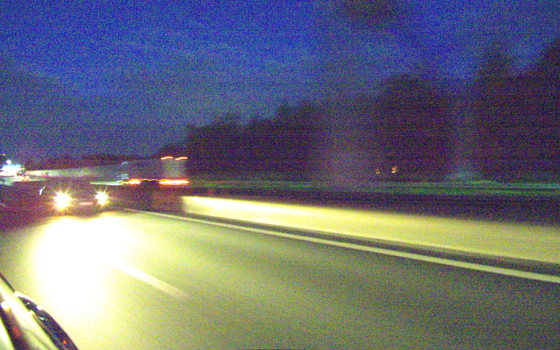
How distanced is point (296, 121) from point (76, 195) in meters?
26.9

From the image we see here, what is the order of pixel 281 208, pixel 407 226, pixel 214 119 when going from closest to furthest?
pixel 407 226
pixel 281 208
pixel 214 119

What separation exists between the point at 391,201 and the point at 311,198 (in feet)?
7.34

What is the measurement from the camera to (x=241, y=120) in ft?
166

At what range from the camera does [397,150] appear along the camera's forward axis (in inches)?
1138

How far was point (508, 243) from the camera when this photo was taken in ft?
17.3

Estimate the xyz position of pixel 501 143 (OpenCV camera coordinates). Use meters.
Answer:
(18.30, -2.40, 23.60)

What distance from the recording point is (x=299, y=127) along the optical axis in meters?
36.3

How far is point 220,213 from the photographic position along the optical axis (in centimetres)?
1082

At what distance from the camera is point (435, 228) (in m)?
6.14

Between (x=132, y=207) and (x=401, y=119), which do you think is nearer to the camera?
(x=132, y=207)

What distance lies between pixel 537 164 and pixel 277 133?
88.1 feet

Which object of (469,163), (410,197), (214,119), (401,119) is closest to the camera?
(410,197)

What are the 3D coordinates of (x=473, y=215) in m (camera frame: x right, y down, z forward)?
(3.89, 0.79, 5.73)

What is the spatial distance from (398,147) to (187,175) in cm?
2611

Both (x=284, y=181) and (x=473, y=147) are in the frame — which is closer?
(x=473, y=147)

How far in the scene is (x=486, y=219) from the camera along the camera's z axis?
18.3 ft

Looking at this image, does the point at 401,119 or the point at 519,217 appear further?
the point at 401,119

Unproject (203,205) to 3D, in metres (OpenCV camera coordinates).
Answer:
(-2.92, 1.25, 11.84)

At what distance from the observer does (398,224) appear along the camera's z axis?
263 inches

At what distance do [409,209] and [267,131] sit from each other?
115ft

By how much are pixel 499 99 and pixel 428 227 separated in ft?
95.6

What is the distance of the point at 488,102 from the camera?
82.6 ft
